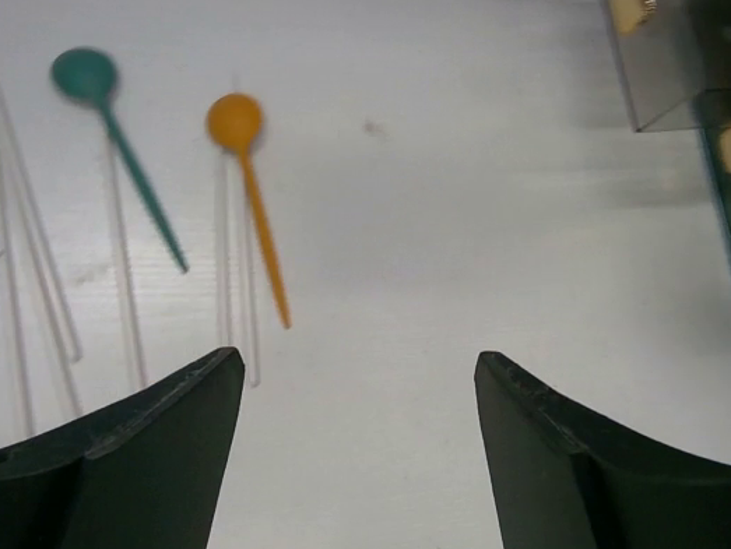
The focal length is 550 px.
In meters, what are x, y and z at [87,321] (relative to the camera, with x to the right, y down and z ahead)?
(-0.180, 0.031, 0.355)

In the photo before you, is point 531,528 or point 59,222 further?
point 59,222

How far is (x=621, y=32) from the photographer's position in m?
0.384

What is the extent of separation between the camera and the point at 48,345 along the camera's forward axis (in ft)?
1.134

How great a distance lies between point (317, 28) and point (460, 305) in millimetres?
247

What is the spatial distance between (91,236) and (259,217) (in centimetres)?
11.1

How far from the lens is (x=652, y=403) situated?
439mm

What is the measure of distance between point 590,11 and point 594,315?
0.956 feet

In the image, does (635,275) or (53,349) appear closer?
(53,349)

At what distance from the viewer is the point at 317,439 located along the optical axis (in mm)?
371

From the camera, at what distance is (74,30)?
0.397m

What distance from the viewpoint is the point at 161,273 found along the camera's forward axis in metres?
0.373

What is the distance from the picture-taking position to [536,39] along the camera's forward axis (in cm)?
49.4

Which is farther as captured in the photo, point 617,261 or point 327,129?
point 617,261

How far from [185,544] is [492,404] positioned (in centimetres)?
7.4

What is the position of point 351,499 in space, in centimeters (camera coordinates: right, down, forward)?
(-1.0, 15.4, 36.8)

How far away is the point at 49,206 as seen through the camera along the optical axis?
36.5 cm

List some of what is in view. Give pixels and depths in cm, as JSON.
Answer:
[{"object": "teal spoon", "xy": [84, 76], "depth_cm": 38.5}]
